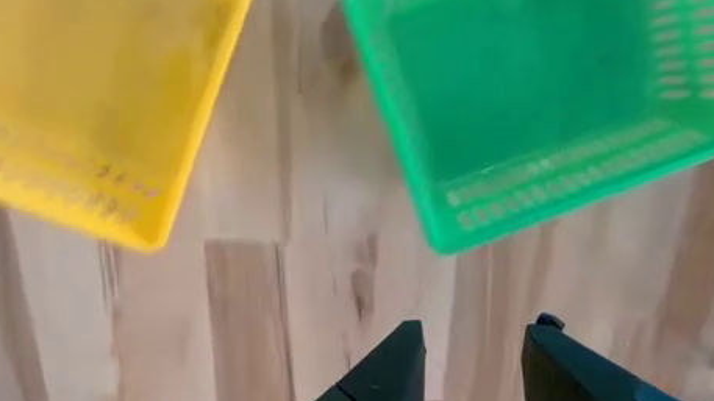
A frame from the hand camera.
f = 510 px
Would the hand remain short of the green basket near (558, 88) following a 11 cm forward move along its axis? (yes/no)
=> yes
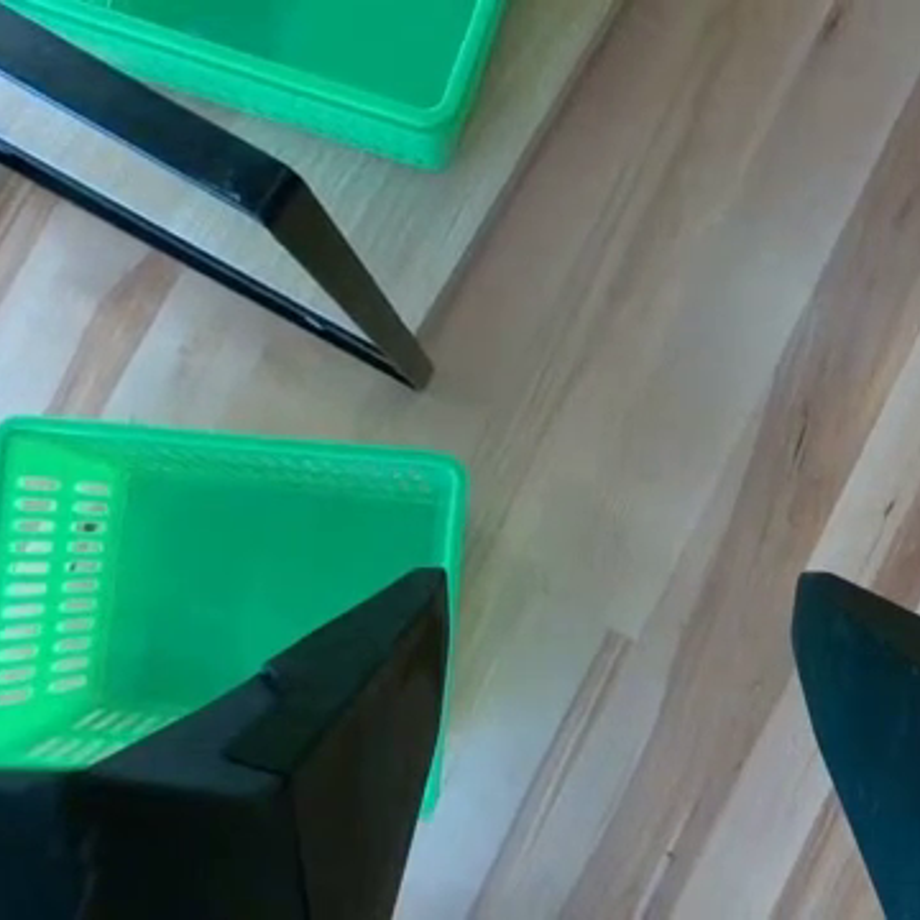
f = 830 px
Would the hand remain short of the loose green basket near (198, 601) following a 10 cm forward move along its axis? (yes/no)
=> yes
